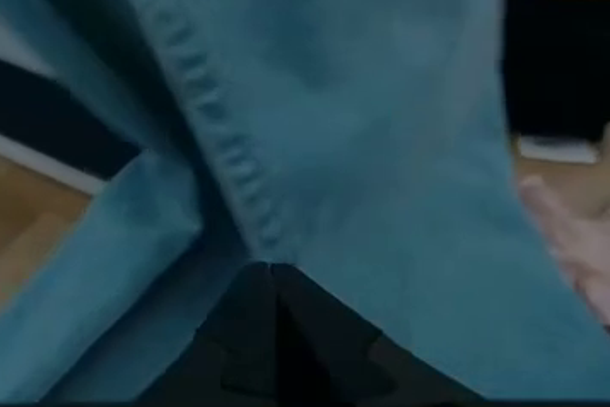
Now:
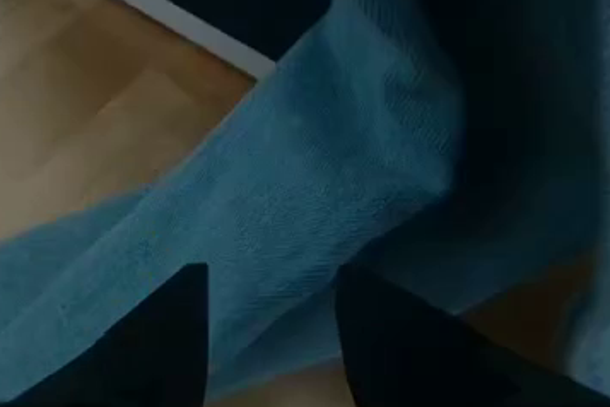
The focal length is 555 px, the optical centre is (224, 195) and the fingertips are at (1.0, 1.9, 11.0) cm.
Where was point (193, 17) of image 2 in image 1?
[73, 169]
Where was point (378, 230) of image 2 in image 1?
[161, 263]
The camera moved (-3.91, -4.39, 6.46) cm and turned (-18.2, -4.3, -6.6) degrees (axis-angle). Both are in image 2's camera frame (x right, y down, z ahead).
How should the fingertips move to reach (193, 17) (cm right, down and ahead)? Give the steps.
Same point in image 1: (73, 169)
Lens distortion: small
With the camera's turn undone = (73, 169) rotated by (18.2, 4.3, 6.6) degrees = (123, -31)
Shift in x = 123 - 193 = -70 px
Pixels from centre = 123 - 224 = -101 px
Depth = (focal length × move right - pixels from centre × move ahead) / shift = (555 × (-3.91) - (-101) × 6.46) / (-70) = (-2170.05 - (-652.46)) / (-70) = -1517.59 / (-70) = 21.7 cm
Right of the camera = (x - centre x) × depth / focal length = (193 - 224) × 21.7 / 555 = -1.2 cm
Down from the camera = (y - centre y) × depth / focal length = (17 - 195) × 21.7 / 555 = -7.0 cm
Offset = (right, down, depth) - fingertips = (-1.2, -7.0, 21.7) - (1.0, 1.9, 11.0) = (-2.2, -8.9, 10.7) cm
Would the fingertips close on that exact spot? no
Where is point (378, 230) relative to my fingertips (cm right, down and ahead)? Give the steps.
Same point in image 1: (161, 263)
Lens distortion: small
With the camera's turn undone = (161, 263) rotated by (18.2, 4.3, 6.6) degrees = (205, 80)
Shift in x = 205 - 378 = -173 px
Pixels from centre = 205 - 224 = -19 px
Depth = (focal length × move right - pixels from centre × move ahead) / shift = (555 × (-3.91) - (-19) × 6.46) / (-173) = (-2170.05 - (-122.74)) / (-173) = -2047.31 / (-173) = 11.8 cm
Right of the camera = (x - centre x) × depth / focal length = (378 - 224) × 11.8 / 555 = 3.3 cm
Down from the camera = (y - centre y) × depth / focal length = (230 - 195) × 11.8 / 555 = 0.7 cm
Offset = (right, down, depth) - fingertips = (3.3, 0.7, 11.8) - (1.0, 1.9, 11.0) = (2.3, -1.2, 0.8) cm
Would the fingertips close on that exact spot? maybe
